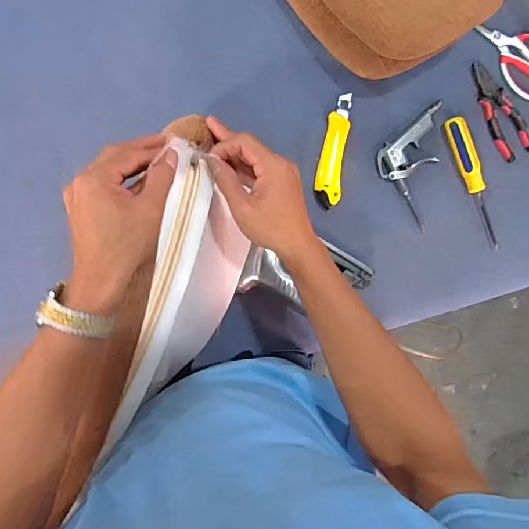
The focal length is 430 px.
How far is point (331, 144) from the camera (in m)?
0.62
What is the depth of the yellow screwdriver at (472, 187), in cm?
63.5
